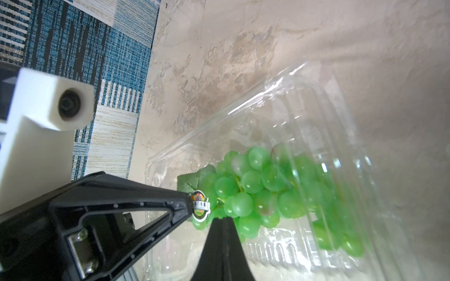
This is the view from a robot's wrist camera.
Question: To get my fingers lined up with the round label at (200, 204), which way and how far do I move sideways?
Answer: 18 millimetres left

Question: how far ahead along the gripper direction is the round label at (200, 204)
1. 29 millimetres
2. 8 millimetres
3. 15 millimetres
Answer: 1. 29 millimetres

